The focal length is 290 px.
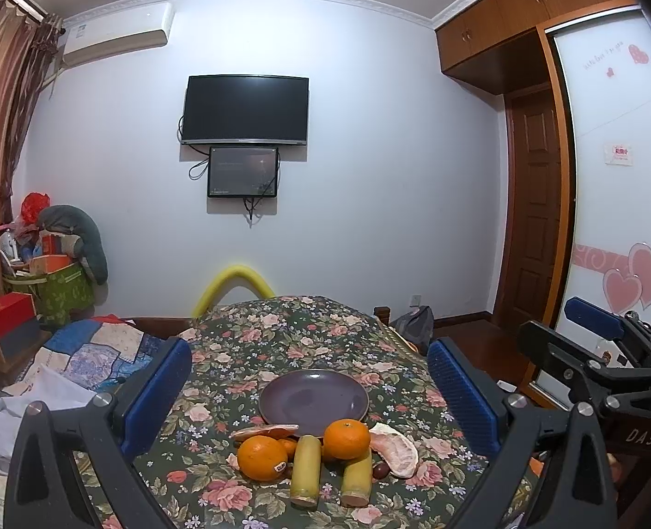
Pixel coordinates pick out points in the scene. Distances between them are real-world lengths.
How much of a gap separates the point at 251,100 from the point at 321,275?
1156 millimetres

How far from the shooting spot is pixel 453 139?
1.858 m

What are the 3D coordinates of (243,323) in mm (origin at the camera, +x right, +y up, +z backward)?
(-244, -177, -818)

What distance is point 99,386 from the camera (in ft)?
1.897

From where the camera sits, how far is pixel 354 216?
1777 mm

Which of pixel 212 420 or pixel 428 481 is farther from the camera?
pixel 212 420

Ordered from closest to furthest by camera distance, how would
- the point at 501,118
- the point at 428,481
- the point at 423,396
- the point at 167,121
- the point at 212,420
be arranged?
the point at 428,481 < the point at 212,420 < the point at 423,396 < the point at 167,121 < the point at 501,118

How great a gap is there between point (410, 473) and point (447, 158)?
81.30 inches

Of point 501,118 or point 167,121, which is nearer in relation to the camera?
point 167,121

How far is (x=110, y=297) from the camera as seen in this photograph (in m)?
1.448

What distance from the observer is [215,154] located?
140.4cm

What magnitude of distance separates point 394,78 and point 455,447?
2.068 metres

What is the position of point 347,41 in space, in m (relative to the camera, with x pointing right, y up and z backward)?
(0.176, 1.521, -1.504)

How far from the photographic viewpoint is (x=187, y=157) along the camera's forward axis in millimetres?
1431

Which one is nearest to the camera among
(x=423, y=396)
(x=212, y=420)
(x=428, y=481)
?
(x=428, y=481)

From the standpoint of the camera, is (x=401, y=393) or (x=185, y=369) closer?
(x=185, y=369)

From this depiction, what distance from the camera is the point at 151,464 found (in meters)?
0.264

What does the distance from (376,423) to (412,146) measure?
5.970 feet

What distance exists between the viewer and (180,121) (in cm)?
136.9

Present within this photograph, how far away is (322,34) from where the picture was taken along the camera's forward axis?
145.1 cm

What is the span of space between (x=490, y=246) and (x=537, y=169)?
31.45 inches

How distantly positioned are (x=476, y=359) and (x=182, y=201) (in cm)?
219.0

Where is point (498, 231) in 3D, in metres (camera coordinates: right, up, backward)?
(1.521, 0.281, -2.152)
